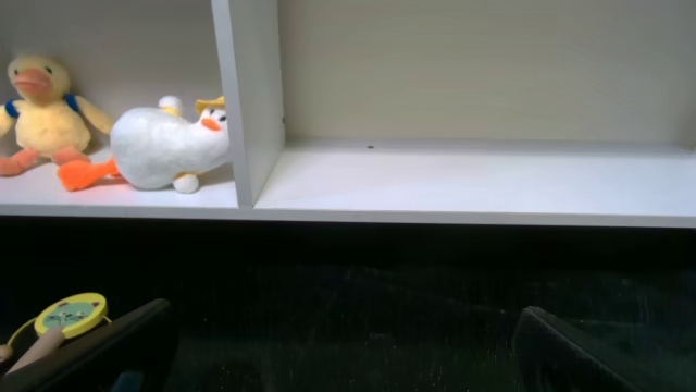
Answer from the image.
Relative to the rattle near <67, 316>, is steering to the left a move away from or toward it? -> toward
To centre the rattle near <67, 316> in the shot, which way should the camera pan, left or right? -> left
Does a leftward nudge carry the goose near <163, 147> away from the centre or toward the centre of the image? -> away from the centre
